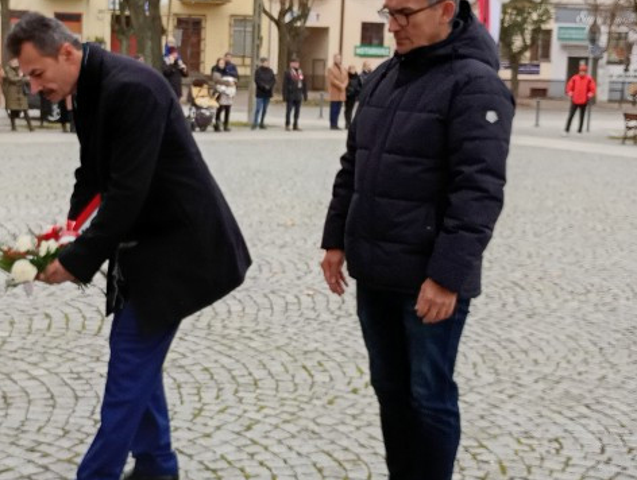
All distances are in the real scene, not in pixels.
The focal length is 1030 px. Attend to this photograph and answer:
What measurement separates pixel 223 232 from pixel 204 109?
2119cm

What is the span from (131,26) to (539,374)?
2409 centimetres

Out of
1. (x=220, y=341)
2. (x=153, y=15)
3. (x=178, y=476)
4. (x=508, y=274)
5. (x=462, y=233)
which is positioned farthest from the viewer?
(x=153, y=15)

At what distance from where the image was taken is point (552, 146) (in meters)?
24.1

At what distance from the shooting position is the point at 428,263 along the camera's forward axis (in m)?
3.40

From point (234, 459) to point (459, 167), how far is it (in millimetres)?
1849

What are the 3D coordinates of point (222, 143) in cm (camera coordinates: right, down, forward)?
(-199, -199, 2120)

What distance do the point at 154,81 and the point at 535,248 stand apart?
703 centimetres

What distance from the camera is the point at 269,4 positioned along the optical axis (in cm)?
4975

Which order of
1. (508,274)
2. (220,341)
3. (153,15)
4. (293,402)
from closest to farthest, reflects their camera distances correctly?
(293,402), (220,341), (508,274), (153,15)

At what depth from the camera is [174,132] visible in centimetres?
361

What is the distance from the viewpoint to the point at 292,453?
460 centimetres

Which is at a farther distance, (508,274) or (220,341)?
(508,274)

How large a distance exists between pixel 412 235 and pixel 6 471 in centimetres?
201

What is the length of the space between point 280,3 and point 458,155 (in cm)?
4748

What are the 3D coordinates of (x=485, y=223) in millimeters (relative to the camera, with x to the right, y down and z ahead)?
(516, -55, 3323)

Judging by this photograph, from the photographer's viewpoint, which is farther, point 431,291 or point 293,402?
point 293,402

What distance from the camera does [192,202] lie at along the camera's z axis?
12.1ft

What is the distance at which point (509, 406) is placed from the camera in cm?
542

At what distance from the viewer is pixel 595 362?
633 cm

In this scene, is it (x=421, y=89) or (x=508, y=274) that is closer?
(x=421, y=89)

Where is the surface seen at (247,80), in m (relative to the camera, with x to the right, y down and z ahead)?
(-3.28, -7.41, 47.50)

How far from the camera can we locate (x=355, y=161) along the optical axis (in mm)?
3790
